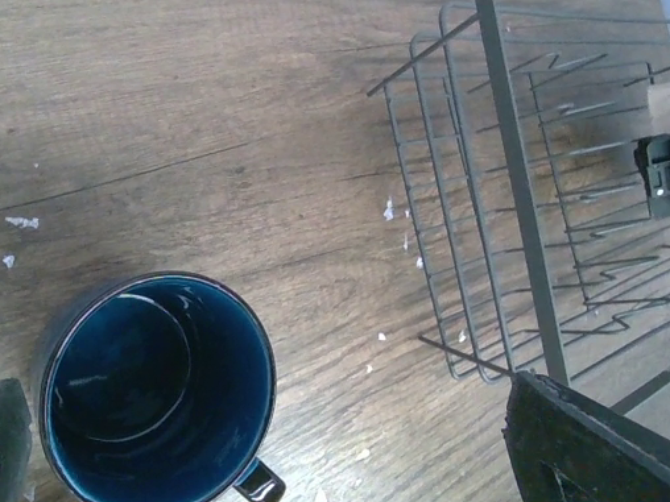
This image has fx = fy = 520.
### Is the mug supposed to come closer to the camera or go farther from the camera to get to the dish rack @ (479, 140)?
farther

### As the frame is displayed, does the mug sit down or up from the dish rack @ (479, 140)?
down

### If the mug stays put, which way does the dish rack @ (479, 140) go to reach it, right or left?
left

